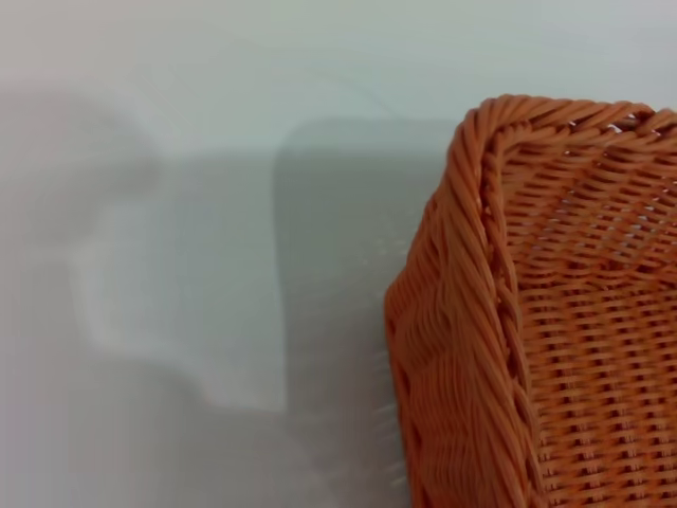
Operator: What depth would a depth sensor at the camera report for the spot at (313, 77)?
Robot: It's about 31.9 centimetres away.
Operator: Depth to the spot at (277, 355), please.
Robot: Depth: 26.9 centimetres.
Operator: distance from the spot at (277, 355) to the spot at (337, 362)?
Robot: Looks like 2.7 centimetres.
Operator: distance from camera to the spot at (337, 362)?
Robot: I'd estimate 27.7 centimetres.
